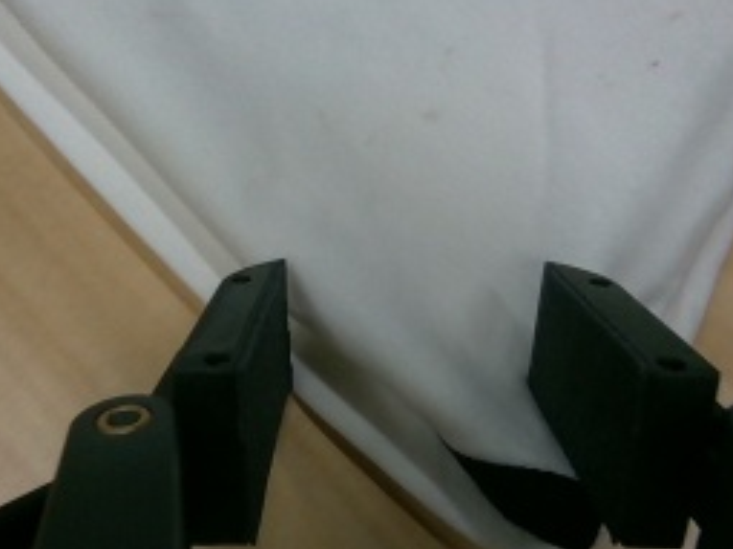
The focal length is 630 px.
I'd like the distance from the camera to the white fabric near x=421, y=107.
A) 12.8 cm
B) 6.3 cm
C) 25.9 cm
A)
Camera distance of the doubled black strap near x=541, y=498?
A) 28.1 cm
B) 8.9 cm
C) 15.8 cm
B)
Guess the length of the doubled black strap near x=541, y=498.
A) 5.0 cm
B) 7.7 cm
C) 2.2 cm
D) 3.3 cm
C)
